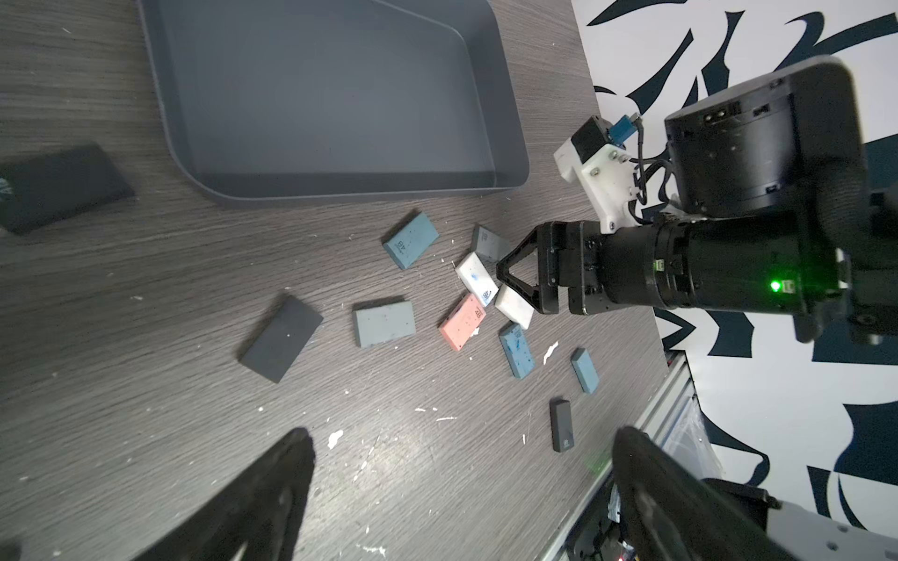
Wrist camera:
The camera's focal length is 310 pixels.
Is the black eraser at pixel (272, 353) closer to the image's right edge than to its left edge? Return JSON.
Answer: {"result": "no"}
To move the view from the blue eraser at pixel (416, 236) over to the black eraser at pixel (272, 353), should the frame pan right or left? Return JSON.
Answer: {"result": "left"}
